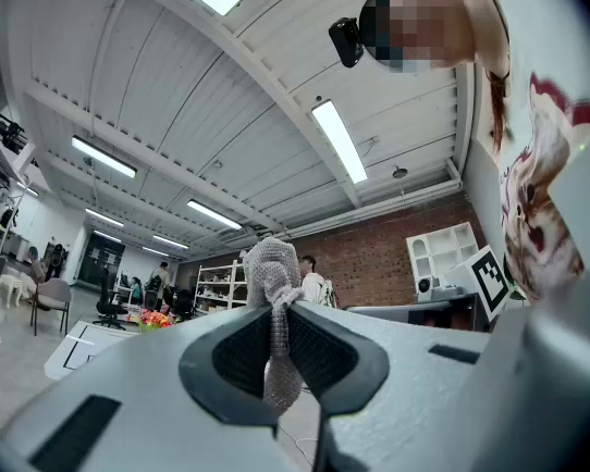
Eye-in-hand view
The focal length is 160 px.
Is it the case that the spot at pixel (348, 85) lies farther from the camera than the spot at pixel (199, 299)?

no

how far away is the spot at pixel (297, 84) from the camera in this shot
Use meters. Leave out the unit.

1.25

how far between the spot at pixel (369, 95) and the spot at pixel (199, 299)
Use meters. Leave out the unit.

6.28

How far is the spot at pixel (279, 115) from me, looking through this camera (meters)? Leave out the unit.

1.59

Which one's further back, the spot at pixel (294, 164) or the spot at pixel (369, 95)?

spot at pixel (294, 164)

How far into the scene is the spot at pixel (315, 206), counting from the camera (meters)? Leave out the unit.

3.38

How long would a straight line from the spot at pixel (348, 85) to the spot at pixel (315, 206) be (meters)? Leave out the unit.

2.31

